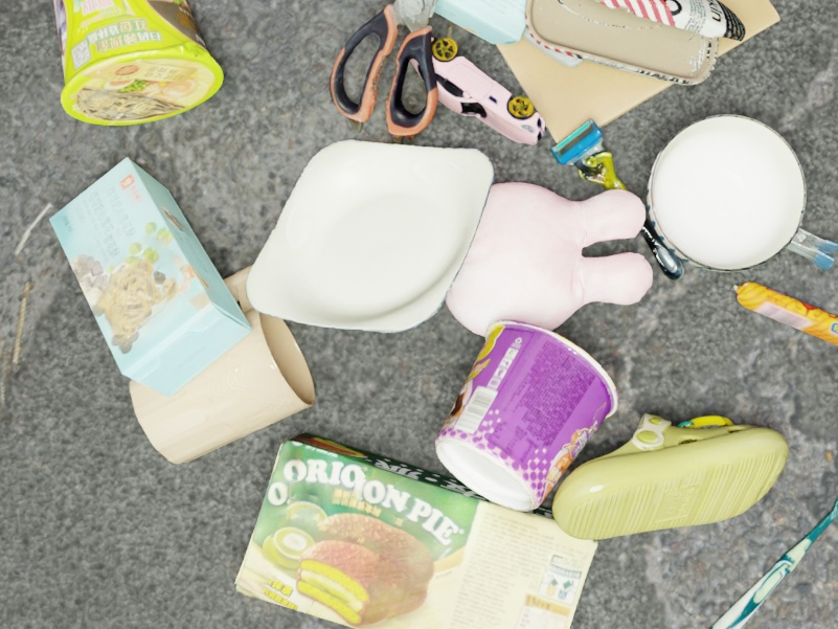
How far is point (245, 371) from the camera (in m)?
0.667
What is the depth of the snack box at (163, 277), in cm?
68.0
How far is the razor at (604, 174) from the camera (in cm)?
75.0
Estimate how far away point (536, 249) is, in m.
0.700
